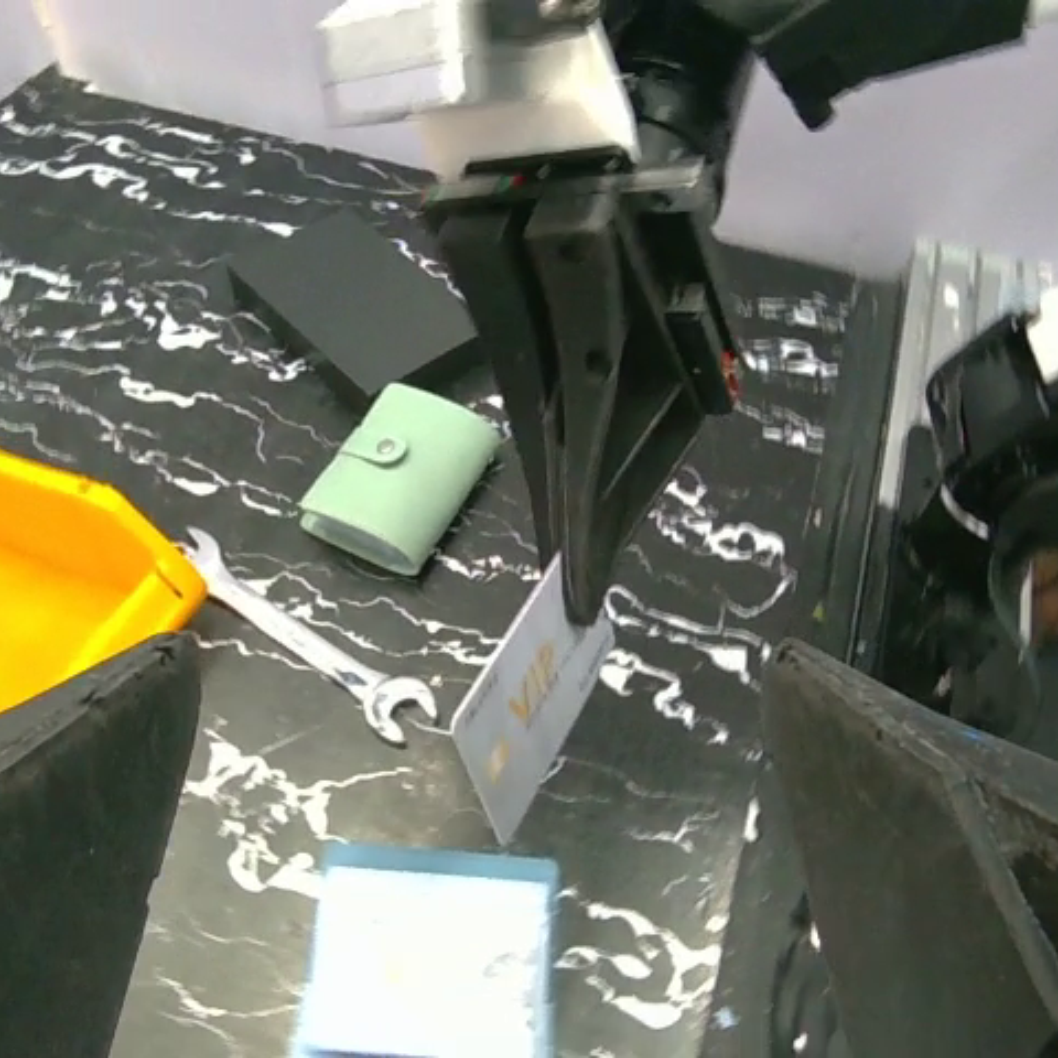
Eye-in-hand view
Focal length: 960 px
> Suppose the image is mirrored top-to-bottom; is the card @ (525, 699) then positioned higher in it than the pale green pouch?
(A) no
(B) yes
(B) yes
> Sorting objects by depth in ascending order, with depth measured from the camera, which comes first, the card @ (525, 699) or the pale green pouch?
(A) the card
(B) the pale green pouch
(A) the card
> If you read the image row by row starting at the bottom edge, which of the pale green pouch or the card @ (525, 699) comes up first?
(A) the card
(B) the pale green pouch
(A) the card
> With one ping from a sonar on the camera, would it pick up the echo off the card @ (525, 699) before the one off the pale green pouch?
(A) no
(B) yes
(B) yes
